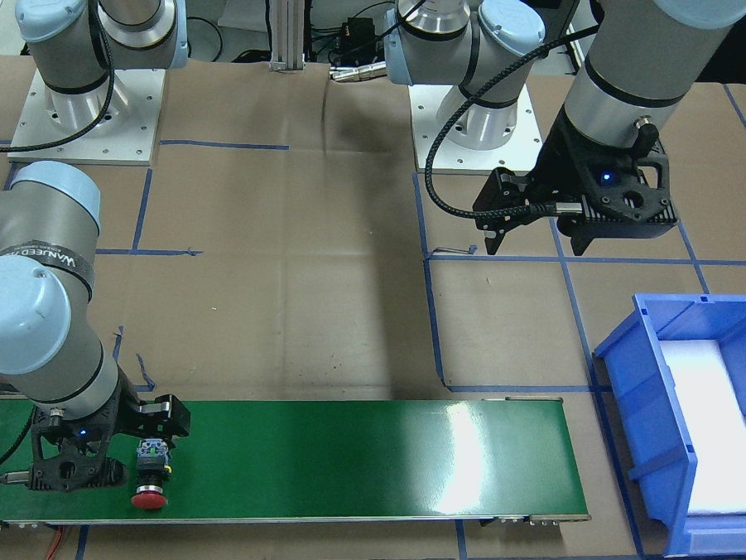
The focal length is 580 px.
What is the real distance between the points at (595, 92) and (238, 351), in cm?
61.2
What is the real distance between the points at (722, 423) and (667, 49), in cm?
67.1
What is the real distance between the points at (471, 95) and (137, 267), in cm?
65.2
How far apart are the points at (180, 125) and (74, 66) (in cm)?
21.1
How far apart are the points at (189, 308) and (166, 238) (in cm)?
15.0
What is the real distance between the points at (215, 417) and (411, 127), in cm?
69.1
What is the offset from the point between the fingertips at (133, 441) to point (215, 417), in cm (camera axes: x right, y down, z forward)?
8.2, -1.3, 7.8
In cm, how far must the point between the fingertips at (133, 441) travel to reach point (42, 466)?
17.8
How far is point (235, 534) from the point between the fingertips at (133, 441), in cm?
18.8
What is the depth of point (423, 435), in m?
0.764
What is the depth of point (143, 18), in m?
0.842
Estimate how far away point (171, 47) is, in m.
0.931
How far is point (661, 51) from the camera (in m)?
0.371
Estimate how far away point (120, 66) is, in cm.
95.7
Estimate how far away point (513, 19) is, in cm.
93.5
